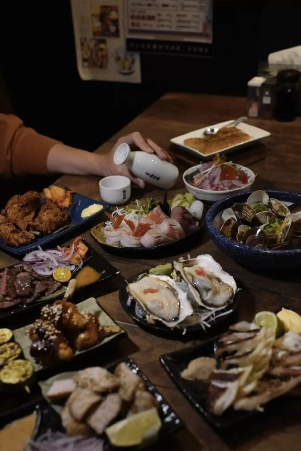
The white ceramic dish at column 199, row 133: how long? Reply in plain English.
Approximately 0.24 meters.

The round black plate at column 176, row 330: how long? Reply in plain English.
Approximately 0.17 meters.

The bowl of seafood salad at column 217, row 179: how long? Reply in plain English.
Approximately 0.14 meters.

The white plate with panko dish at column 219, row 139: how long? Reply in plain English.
Approximately 0.23 meters.

